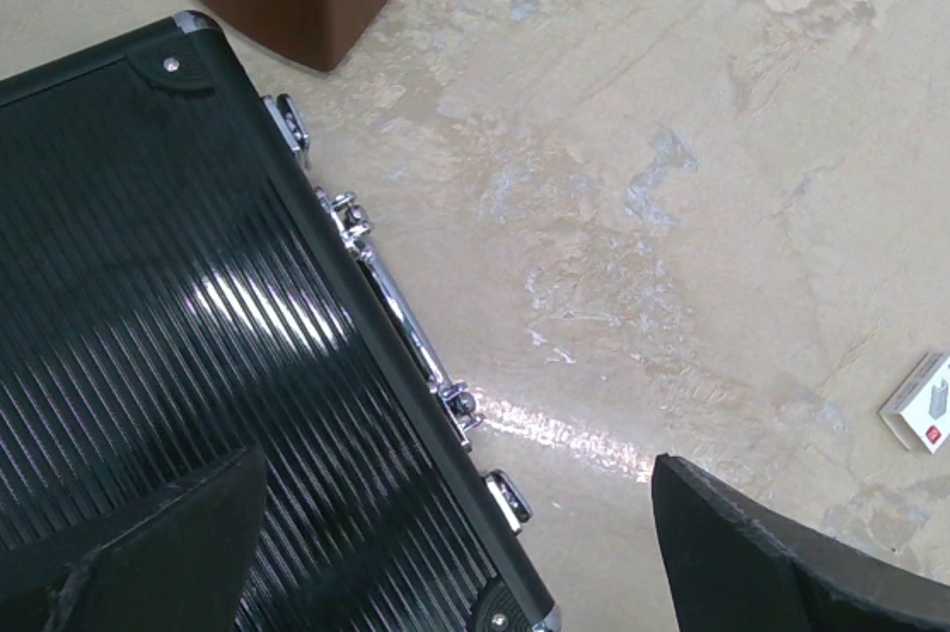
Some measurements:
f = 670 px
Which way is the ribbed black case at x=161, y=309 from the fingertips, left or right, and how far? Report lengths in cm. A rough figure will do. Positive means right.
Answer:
-12
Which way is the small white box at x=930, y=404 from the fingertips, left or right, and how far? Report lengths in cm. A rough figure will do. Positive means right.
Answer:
25
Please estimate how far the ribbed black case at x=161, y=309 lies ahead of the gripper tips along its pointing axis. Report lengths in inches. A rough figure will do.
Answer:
4
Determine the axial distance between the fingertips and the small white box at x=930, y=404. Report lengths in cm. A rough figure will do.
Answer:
14
